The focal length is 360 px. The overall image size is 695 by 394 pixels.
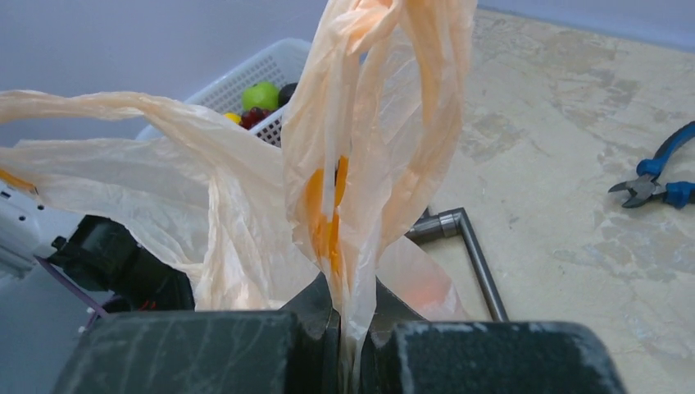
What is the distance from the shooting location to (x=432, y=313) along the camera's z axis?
307 millimetres

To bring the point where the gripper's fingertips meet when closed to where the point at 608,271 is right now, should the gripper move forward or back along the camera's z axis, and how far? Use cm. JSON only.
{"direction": "forward", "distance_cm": 17.2}

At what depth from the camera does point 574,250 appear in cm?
34.2

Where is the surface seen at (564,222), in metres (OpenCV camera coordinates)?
(0.217, 0.021, 0.364)

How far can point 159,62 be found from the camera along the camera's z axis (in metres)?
0.621

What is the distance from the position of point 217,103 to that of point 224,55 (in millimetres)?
91

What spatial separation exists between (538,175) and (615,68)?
213 mm

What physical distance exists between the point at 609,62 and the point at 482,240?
33.1 cm

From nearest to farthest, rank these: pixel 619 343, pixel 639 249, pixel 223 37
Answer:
pixel 619 343, pixel 639 249, pixel 223 37

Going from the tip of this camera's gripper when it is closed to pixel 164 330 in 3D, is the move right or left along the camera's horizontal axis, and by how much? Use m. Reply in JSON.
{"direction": "left", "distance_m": 0.016}

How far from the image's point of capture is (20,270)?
65.3 centimetres

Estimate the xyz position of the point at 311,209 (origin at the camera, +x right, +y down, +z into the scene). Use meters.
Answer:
(-0.012, 0.002, 0.097)

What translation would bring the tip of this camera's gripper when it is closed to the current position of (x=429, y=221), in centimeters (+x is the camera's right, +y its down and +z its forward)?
(8.4, -0.5, 24.4)

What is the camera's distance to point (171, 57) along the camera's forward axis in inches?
24.61

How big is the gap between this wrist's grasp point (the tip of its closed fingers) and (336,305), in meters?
0.061

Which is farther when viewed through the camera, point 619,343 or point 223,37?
point 223,37

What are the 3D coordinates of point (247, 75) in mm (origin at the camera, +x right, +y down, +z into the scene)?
(-205, -242, 682)

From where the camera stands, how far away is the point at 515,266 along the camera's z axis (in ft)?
1.157

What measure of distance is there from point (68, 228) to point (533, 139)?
554 mm

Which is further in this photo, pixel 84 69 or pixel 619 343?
pixel 84 69

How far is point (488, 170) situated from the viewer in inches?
17.34

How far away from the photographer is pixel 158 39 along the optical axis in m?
0.603

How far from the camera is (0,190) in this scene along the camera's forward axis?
352 mm

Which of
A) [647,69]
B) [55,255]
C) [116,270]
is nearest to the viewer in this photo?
[55,255]

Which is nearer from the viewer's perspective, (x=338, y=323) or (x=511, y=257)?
(x=338, y=323)

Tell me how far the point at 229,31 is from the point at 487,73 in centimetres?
46.1

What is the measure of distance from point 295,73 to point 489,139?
404 mm
